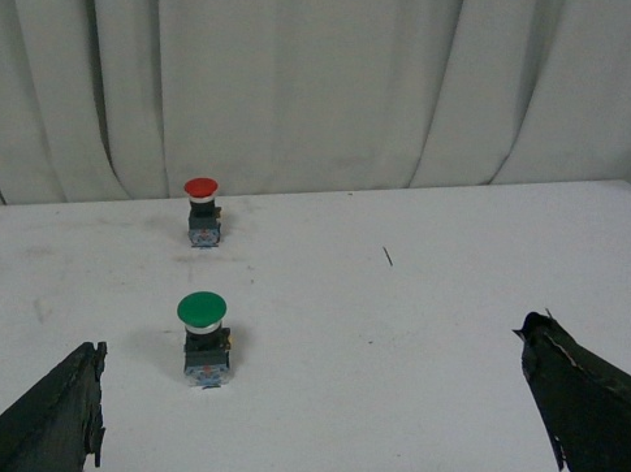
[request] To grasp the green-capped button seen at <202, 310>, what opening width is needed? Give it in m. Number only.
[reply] 0.036
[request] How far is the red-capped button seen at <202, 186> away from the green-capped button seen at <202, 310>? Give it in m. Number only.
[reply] 0.210
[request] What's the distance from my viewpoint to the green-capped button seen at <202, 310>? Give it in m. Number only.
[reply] 0.406
